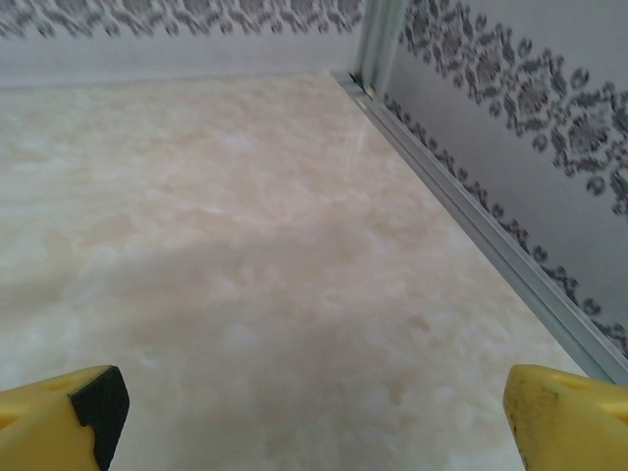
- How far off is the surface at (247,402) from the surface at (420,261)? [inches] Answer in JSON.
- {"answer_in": 6.0}
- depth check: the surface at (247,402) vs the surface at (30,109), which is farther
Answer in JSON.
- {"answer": "surface at (30,109)"}
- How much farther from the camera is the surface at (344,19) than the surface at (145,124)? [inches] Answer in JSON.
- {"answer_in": 4.7}
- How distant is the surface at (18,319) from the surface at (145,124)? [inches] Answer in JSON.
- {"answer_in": 8.3}
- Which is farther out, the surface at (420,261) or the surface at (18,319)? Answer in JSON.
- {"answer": "surface at (420,261)"}
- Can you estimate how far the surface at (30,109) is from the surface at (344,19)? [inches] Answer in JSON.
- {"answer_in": 14.2}
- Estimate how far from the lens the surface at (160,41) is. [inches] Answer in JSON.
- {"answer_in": 16.6}
